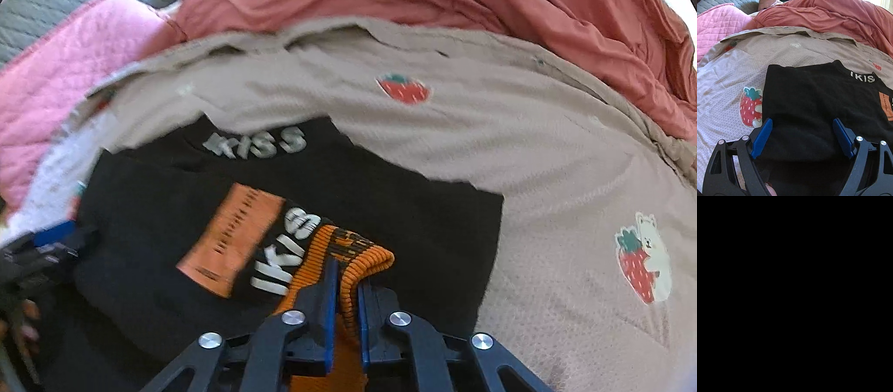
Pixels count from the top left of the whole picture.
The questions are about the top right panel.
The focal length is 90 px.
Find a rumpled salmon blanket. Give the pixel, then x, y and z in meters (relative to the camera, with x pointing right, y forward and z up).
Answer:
(832, 19), at (0.172, 0.300, 0.378)

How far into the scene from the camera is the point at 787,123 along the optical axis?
111mm

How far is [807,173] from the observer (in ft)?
0.254

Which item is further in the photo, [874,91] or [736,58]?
[736,58]

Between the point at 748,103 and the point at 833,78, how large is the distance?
0.161 m

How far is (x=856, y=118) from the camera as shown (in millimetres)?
107

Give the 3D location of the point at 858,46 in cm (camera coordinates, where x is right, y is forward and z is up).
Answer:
(29.1, 31.2, 24.2)

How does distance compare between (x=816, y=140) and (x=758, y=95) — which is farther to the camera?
(x=758, y=95)

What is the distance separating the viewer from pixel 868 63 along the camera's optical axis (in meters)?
0.238

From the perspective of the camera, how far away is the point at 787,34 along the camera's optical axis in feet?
0.997

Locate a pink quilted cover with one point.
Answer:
(709, 34)

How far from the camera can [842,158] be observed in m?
0.081

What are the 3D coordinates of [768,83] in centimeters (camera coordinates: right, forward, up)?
(-4.3, 14.4, 2.4)

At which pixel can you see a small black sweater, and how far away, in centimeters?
(809, 96), 12.5 centimeters

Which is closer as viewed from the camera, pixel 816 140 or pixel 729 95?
pixel 816 140

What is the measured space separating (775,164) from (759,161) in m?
0.019

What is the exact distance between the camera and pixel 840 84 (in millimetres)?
154

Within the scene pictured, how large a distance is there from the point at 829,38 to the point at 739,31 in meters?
0.453

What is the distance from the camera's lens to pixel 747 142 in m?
0.067

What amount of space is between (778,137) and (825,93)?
0.287 feet
